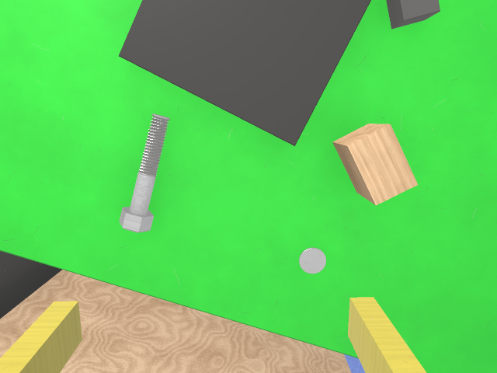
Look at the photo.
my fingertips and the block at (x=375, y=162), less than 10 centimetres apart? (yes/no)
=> no
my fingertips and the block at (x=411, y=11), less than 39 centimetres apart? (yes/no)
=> yes
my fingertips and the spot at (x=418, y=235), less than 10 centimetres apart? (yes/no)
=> no
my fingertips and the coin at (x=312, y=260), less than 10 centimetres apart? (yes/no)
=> no
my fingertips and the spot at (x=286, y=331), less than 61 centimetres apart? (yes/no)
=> yes
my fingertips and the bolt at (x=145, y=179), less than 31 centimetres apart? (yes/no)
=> yes
